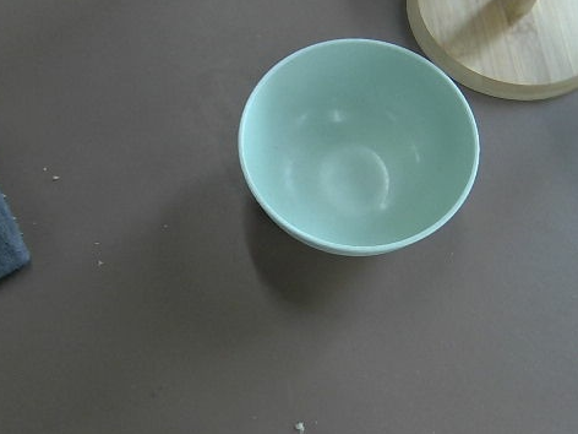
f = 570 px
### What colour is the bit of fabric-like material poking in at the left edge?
Dark greyish blue

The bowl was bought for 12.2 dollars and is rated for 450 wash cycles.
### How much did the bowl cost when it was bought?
12.2 dollars

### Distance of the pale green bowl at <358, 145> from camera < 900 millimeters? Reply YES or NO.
YES.

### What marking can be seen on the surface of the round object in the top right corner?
It has visible wood grain running across its pale surface.

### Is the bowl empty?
Yes, there is nothing inside the bowl.

